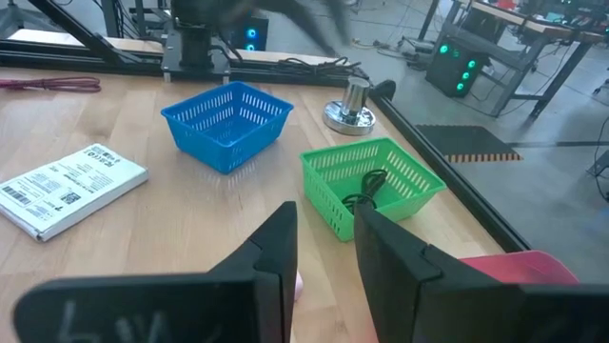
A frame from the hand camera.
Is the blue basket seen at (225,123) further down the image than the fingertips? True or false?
False.

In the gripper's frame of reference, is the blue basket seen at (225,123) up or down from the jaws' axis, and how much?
4.8 cm down.

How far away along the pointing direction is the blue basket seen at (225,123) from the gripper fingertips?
39.0 cm.

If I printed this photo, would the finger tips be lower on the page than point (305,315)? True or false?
False.

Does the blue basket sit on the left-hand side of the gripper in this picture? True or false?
True.

